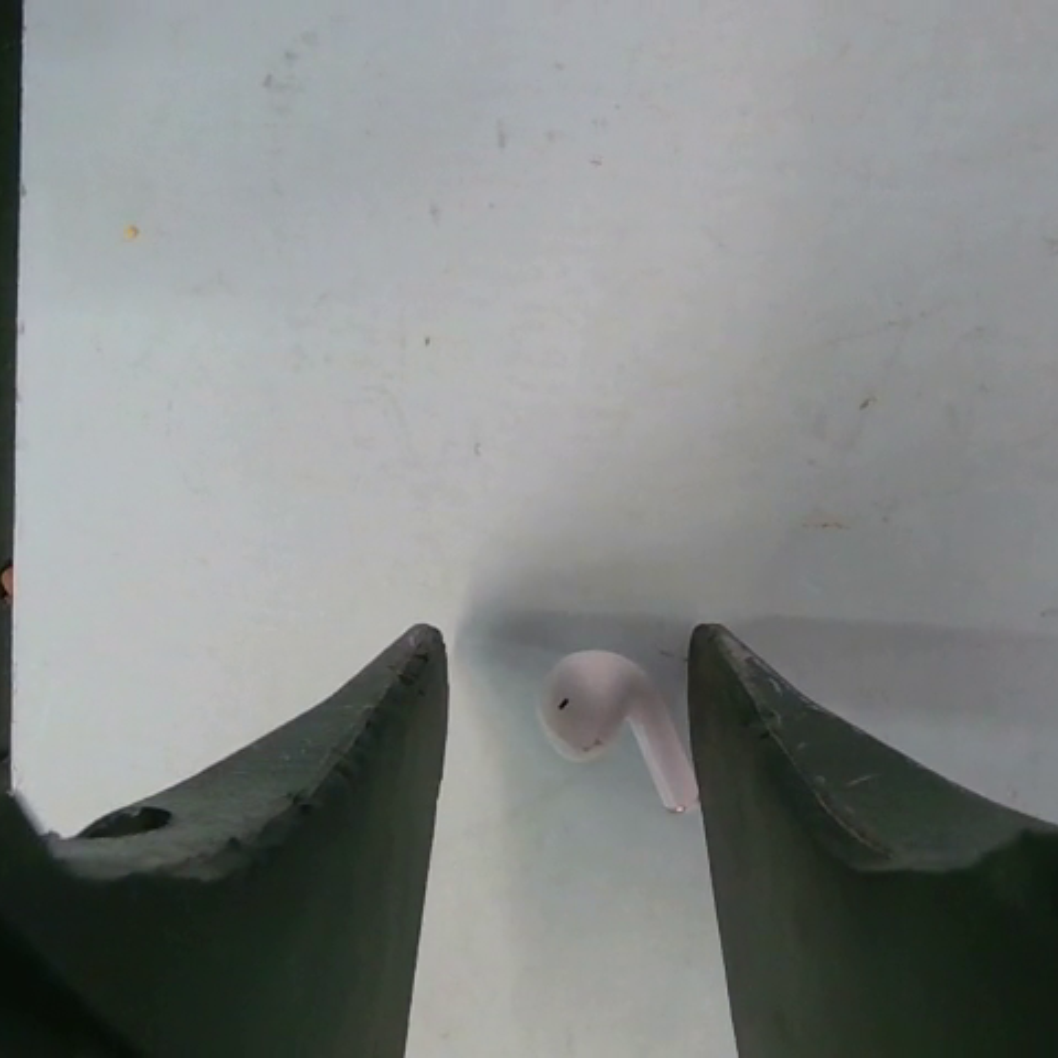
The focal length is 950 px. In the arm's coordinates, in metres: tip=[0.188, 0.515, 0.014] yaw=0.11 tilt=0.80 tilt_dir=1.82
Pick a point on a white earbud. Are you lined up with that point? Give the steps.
White earbud: pixel (602, 693)
Where the gripper would land if it went straight down: (568, 637)
Offset right in the image ≈ 0.006 m
Offset up in the image ≈ -0.008 m
Image right, in the arm's axes = (cos(yaw), sin(yaw)) = (cos(0.11), sin(0.11)) = (0.994, 0.110)
Image up, in the arm's axes = (-sin(yaw), cos(yaw)) = (-0.110, 0.994)
Move = offset right * image right + offset up * image up = 0.006 * (0.994, 0.110) + (-0.008) * (-0.110, 0.994) = (0.007, -0.007) m
New position = tip + move = (0.188, 0.515) + (0.007, -0.007) = (0.195, 0.508) m
Distance to move = sqrt(0.007^2 + (-0.007)^2) = 0.010 m
Lined up (within 0.02 m)? 0.010 < 0.02, so yes
